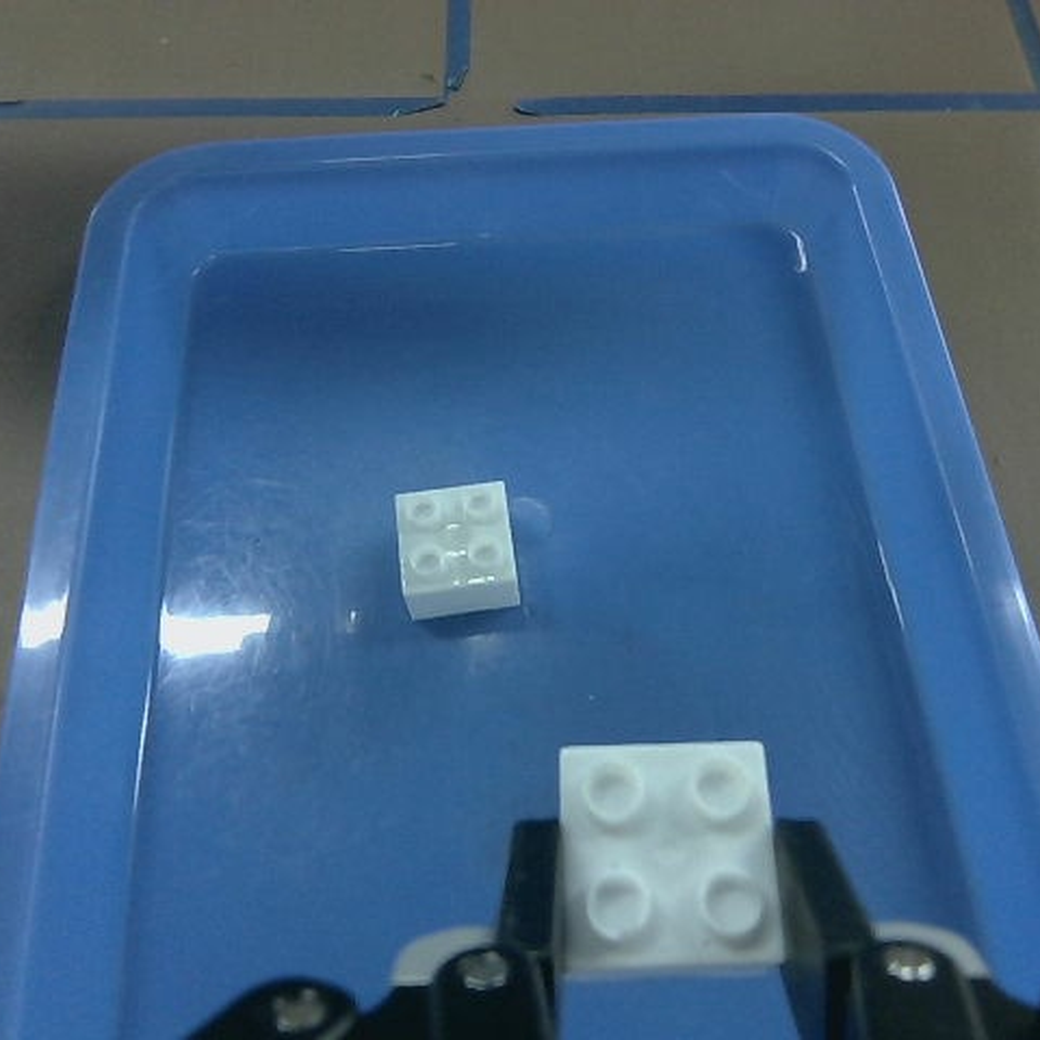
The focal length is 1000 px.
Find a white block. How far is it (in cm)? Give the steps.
Pixel: (668, 861)
Edge pixels: (665, 745), (676, 970)
Span in the image = √((676 − 665)² + (970 − 745)²) = 225 px
Physical span ≈ 3.1 cm
Distance from the camera = focal length × physical span ÷ span in the image = 1000 × 3.1 ÷ 225 = 13.8 cm
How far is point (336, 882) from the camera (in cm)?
25.9
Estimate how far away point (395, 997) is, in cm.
10.6
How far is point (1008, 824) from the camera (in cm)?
25.0
